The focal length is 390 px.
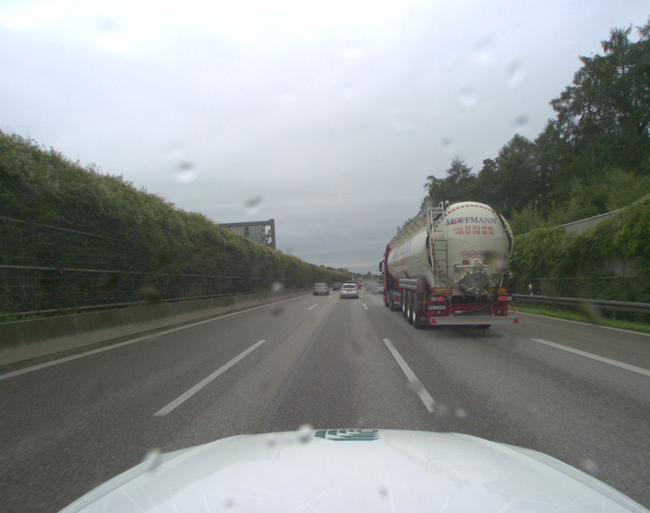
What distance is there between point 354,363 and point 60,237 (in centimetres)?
807

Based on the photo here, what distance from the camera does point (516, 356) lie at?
7666 mm

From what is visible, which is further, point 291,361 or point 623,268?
point 623,268

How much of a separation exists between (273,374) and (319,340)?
393 cm

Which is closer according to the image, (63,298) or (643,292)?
(63,298)

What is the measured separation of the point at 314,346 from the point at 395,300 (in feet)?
34.9

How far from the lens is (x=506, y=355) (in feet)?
25.3

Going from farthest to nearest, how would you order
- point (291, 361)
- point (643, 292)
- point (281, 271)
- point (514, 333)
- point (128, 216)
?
point (281, 271) → point (643, 292) → point (128, 216) → point (514, 333) → point (291, 361)

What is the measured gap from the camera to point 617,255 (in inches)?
595

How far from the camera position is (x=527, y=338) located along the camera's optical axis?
992cm

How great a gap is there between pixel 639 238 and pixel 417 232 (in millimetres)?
8148

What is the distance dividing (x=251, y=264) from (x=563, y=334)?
20.7 meters

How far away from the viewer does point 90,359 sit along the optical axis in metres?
8.28

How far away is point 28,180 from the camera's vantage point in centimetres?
881

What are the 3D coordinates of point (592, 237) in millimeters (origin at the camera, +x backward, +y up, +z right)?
(-16577, 802, 11599)

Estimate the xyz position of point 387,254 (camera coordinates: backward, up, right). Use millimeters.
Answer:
(-24433, 87, 3925)

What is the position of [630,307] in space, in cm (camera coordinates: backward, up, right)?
(-1243, -168, 1009)

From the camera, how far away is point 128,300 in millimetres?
12964

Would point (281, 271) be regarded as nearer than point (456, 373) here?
No

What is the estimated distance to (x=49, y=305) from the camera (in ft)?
31.5

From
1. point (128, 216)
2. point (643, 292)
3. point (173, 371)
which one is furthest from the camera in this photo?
point (643, 292)

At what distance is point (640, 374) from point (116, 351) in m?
10.3

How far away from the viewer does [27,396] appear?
557 centimetres
